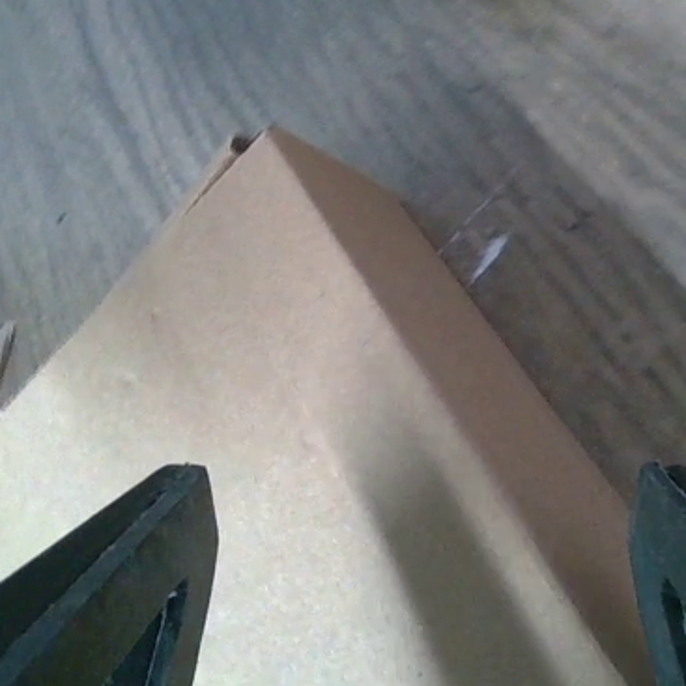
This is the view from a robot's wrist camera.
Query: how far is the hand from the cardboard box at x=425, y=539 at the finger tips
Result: ~0.9cm
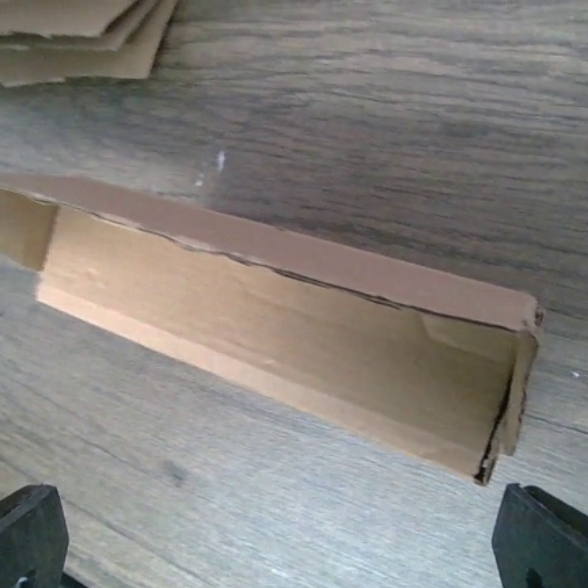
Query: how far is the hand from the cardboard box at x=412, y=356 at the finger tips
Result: ~6.9cm
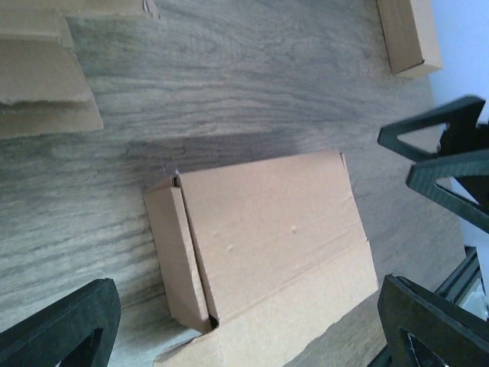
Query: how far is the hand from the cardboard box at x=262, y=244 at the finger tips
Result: ~11.0cm
